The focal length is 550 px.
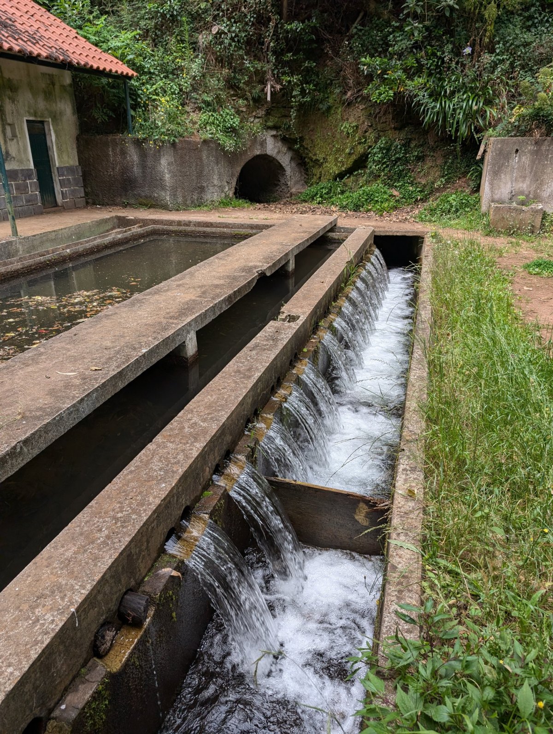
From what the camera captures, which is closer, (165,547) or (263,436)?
(165,547)

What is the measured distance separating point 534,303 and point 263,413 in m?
3.74

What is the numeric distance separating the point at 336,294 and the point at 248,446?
355 cm

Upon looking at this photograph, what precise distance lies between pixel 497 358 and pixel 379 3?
13.0 meters

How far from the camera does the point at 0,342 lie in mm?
5027

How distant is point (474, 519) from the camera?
8.66 feet

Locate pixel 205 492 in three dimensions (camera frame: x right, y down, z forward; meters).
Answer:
(-0.39, 0.69, 2.99)

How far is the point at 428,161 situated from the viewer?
1348 cm

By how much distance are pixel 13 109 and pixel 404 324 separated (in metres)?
8.80

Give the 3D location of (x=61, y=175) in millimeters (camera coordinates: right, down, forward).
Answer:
(-4727, -4216, 12008)

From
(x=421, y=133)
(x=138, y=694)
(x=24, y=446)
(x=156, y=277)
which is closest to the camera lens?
(x=138, y=694)

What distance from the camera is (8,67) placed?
10.4m

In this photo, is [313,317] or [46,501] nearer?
[46,501]

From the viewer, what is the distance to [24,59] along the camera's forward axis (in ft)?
31.9

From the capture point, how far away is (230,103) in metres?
13.8

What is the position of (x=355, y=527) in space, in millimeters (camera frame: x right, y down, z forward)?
(484, 991, 3363)

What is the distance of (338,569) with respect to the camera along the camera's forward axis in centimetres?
334

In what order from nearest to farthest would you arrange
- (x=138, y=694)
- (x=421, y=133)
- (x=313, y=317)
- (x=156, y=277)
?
(x=138, y=694) < (x=313, y=317) < (x=156, y=277) < (x=421, y=133)

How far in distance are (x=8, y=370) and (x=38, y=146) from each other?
980 cm

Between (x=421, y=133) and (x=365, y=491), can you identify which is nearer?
(x=365, y=491)

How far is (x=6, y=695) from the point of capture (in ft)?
5.18

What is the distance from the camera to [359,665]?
8.91 ft

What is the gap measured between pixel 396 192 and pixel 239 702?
12731mm
